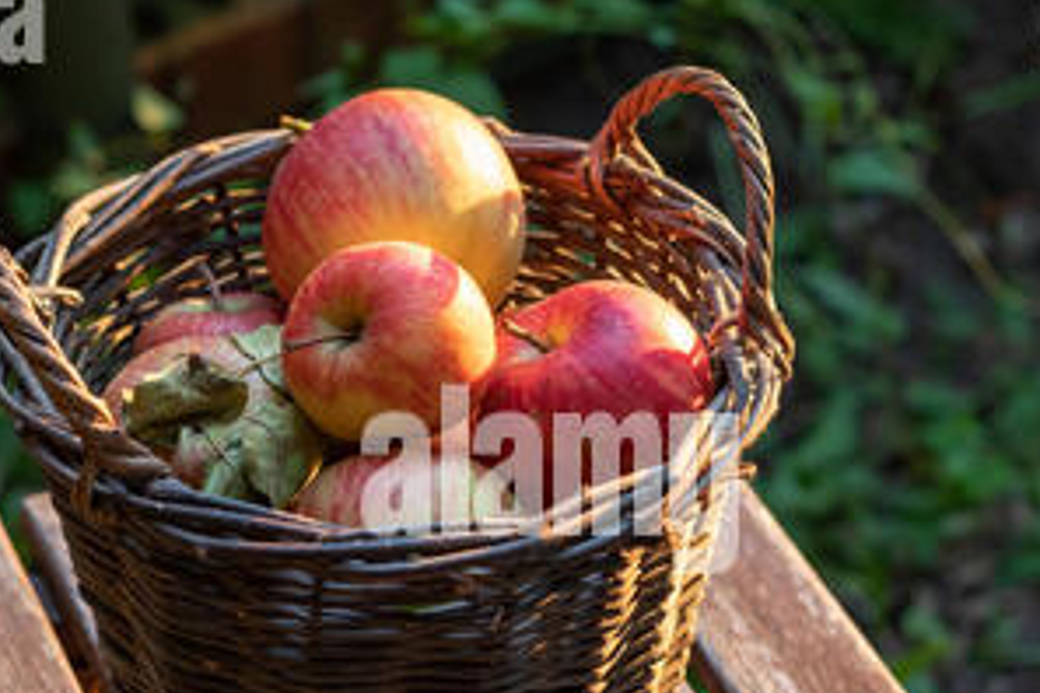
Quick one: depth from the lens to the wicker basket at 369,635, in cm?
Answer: 77.7 cm
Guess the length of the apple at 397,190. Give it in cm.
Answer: 8.0 cm
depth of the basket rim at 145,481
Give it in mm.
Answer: 779 mm
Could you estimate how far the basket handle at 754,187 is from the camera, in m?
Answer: 0.833 m
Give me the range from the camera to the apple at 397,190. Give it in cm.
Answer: 89.0 cm
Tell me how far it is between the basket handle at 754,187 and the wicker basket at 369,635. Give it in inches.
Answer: 7.1 in
